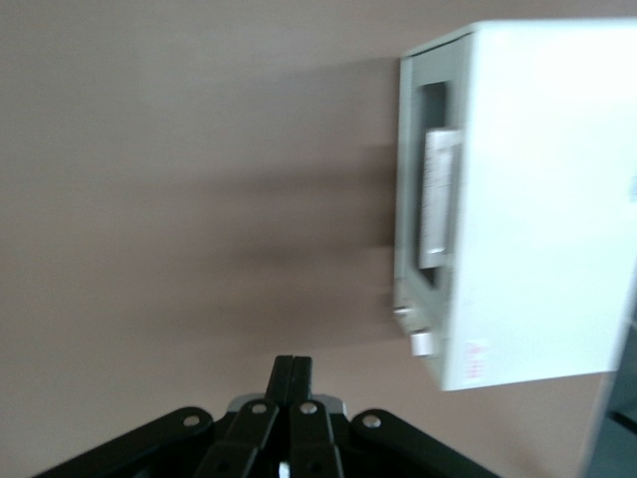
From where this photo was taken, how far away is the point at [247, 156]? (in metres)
0.507

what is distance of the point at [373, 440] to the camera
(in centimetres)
9.5

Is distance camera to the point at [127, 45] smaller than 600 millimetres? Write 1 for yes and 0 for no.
1

